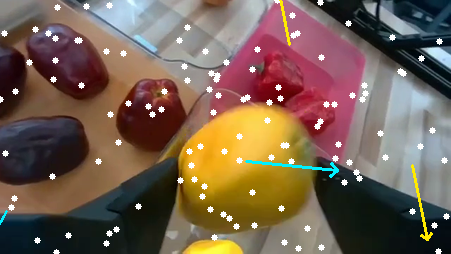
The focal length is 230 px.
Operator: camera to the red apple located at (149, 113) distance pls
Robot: Close to 0.222 meters.
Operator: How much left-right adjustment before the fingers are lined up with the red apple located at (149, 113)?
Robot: From here, 0.086 meters left.
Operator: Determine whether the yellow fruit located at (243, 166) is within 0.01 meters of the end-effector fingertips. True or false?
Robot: false
